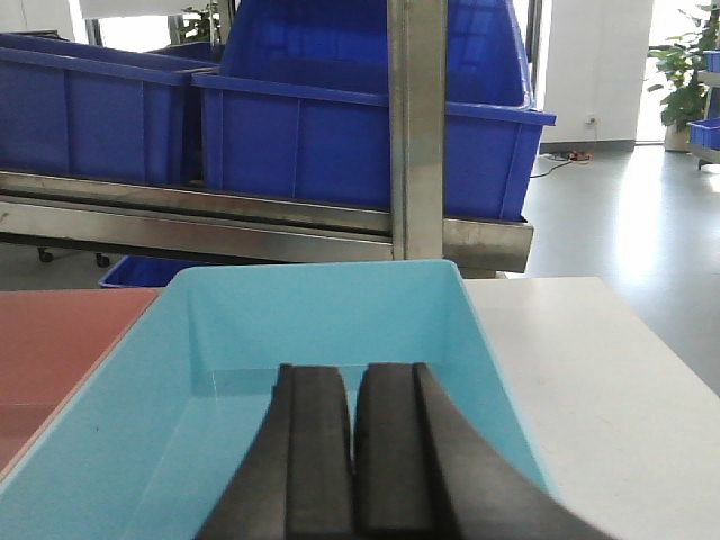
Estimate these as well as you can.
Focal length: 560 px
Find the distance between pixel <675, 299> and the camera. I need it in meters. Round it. Roughly 2.42 m.
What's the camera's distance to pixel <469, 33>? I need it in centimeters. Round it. Depth: 93 cm.
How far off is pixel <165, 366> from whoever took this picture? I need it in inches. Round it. About 17 in.
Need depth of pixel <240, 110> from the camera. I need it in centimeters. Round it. 72 cm or so.
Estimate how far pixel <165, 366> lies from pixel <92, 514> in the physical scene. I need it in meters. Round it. approx 0.13 m
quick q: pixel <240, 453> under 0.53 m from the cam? Yes
